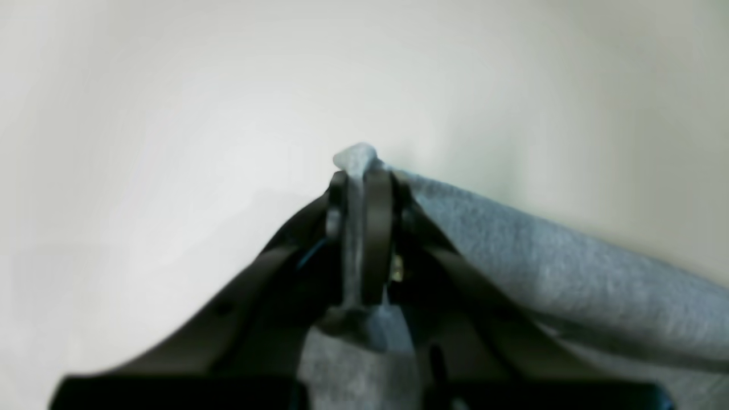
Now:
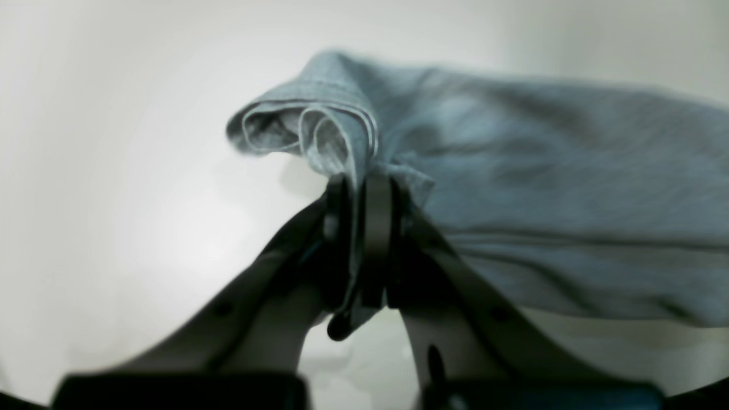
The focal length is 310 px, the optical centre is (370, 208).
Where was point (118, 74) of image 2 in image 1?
[92, 203]
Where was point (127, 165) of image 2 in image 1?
[50, 323]
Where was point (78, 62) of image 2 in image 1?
[45, 174]
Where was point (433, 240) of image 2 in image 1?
on the gripper
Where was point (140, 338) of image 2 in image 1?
out of view
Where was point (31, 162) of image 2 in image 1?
out of view
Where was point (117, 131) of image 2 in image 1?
[56, 274]
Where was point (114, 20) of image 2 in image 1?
[117, 140]
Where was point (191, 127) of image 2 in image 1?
[162, 292]
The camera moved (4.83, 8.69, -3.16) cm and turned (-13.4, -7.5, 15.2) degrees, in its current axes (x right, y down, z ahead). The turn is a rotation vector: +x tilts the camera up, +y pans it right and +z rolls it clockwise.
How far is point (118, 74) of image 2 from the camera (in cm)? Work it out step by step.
Same point in image 1: (92, 203)
Lens distortion: small
Without the rotation = (92, 203) rotated by (13.4, 7.5, -15.2) degrees = (155, 196)
Shift in y = 196 - 74 = 122 px
Pixels from centre = 196 - 208 = -12 px
Depth = (focal length * move down - pixels from centre * move ahead) / shift = (310 * 8.69 - (-12) * (-3.16)) / 122 = (2693.9 - 37.92) / 122 = 2655.98 / 122 = 21.8 cm
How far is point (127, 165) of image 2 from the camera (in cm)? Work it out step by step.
Same point in image 1: (50, 323)
Lens distortion: too large to triangulate
Estimated depth ≈ 21.8 cm
